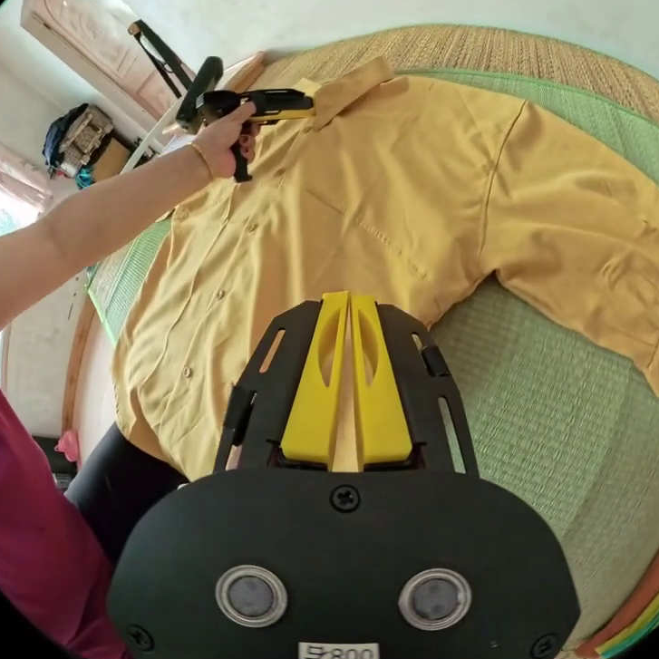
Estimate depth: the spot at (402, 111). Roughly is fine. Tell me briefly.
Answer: Around 271 millimeters.
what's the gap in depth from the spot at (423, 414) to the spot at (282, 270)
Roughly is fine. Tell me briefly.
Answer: I'd say 235 millimeters.
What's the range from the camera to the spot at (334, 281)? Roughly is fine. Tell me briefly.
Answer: Its depth is about 268 millimeters.
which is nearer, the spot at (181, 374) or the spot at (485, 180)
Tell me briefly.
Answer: Going with the spot at (485, 180).
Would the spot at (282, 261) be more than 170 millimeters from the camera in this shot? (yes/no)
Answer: Yes
